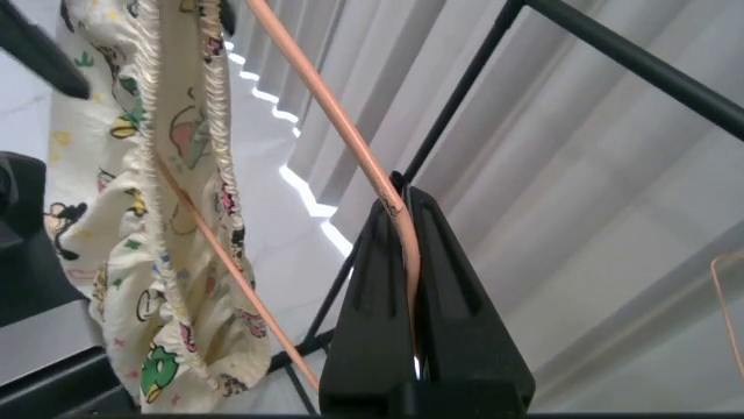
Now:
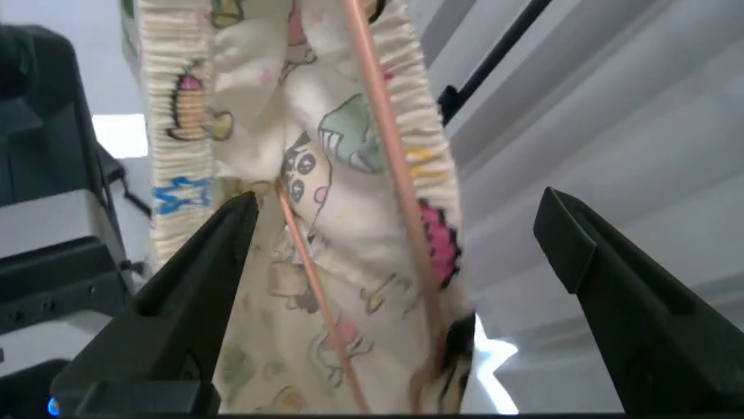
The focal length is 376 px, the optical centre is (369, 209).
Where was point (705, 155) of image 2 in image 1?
[600, 196]
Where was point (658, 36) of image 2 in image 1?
[537, 117]
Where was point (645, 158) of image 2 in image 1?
[559, 208]
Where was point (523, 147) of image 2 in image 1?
[456, 221]
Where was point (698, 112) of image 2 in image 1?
[584, 165]
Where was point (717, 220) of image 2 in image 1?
[628, 244]
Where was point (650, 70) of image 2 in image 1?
[539, 141]
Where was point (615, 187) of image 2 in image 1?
[543, 238]
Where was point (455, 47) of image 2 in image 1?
[376, 149]
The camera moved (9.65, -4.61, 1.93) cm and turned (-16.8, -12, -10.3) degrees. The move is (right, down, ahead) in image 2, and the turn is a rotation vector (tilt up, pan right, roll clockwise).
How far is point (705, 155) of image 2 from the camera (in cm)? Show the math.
Match in image 1: (600, 196)
Lens distortion: too large to triangulate
Depth ≈ 67.3 cm
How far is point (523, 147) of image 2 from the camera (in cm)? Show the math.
Match in image 1: (456, 221)
Lens distortion: small
Corrected for the turn = (456, 221) rotated by (16.8, 12, 10.3) degrees = (555, 130)
Disparity in x = 555 − 523 = 32 px
Pixels from centre = 555 − 369 = 186 px
Depth = (focal length × move right − pixels from centre × move ahead) ÷ disparity = (376 × 9.65 − 186 × 1.93) ÷ 32 = (3628.4 − 358.98) ÷ 32 = 3269.42 ÷ 32 = 102.2 cm
